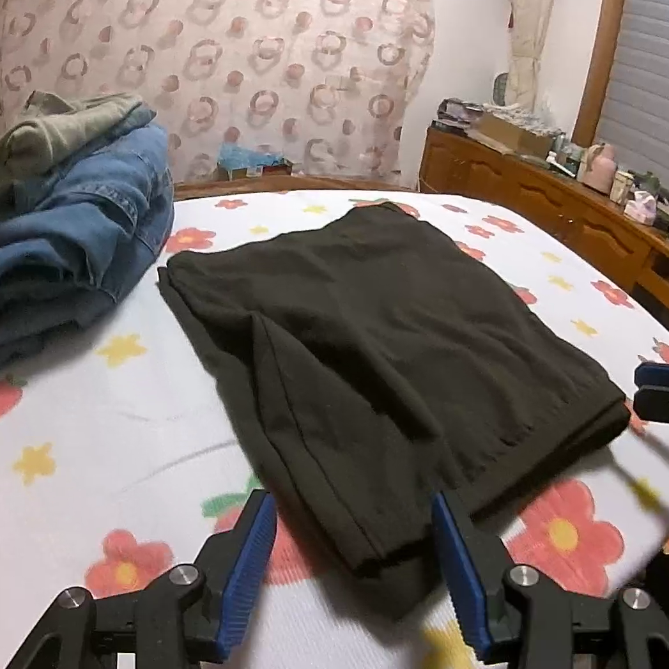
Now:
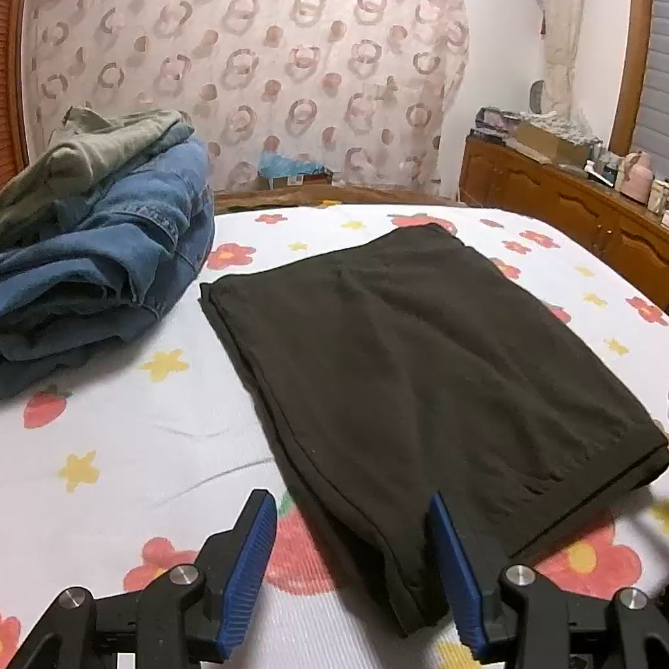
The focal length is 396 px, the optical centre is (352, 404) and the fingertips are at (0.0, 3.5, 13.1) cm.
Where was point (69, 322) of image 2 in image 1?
[26, 308]
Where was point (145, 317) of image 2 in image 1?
[102, 301]
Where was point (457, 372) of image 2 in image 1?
[423, 345]
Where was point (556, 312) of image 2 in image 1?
[521, 292]
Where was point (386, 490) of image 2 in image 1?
[356, 469]
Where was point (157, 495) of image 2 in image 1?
[116, 484]
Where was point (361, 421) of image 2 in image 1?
[327, 399]
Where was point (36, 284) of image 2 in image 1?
out of view
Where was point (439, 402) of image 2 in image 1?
[406, 375]
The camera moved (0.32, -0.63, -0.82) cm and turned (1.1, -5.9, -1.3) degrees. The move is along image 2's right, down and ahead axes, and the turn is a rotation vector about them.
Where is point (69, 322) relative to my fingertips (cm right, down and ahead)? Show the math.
Same point in image 1: (26, 308)
Lens distortion: too large to triangulate
Estimated depth ≈ 19.0 cm
Right of the camera ≈ -17.0 cm
Down from the camera ≈ -4.9 cm
From the fingertips = (right, down, depth) - fingertips = (-17.0, -4.9, 19.0) - (0.0, 3.5, 13.1) = (-17.0, -8.4, 5.9) cm
Between the fingers? no
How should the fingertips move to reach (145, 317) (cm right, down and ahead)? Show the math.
Same point in image 1: (102, 301)
Lens distortion: too large to triangulate
Estimated depth ≈ 22.0 cm
Right of the camera ≈ -13.0 cm
Down from the camera ≈ -5.5 cm
From the fingertips = (right, down, depth) - fingertips = (-13.0, -5.5, 22.0) - (0.0, 3.5, 13.1) = (-13.0, -9.0, 8.9) cm
Between the fingers? no
